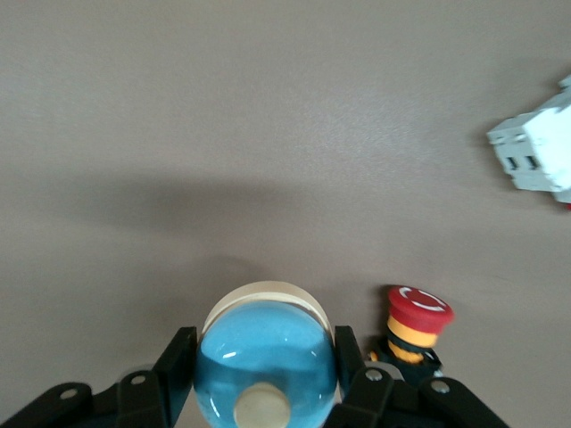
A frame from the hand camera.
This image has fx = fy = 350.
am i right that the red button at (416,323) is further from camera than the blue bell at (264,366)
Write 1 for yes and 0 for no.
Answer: 1
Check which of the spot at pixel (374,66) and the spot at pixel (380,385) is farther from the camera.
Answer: the spot at pixel (374,66)
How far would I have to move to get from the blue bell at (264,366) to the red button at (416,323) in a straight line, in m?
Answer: 0.109 meters
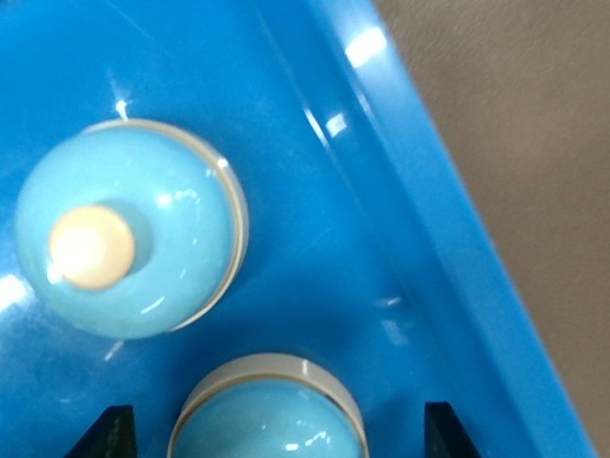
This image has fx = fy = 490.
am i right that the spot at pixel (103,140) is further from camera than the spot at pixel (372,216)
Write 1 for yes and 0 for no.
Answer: 0
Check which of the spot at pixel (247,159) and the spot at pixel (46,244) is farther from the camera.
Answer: the spot at pixel (247,159)
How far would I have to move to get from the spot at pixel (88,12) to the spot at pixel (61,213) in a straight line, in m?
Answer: 0.068 meters
